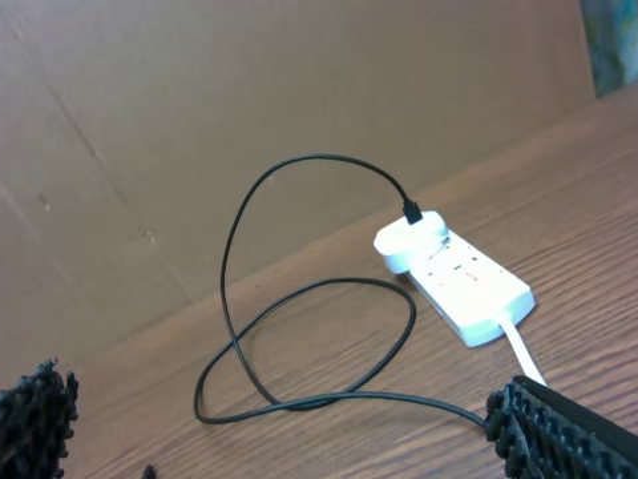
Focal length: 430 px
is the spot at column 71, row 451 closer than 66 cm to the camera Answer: yes
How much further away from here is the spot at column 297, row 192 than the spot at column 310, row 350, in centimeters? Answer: 19.6
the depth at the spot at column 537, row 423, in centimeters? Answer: 8.6
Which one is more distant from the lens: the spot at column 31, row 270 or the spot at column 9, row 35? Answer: spot at column 31, row 270
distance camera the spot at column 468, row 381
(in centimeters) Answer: 31.6
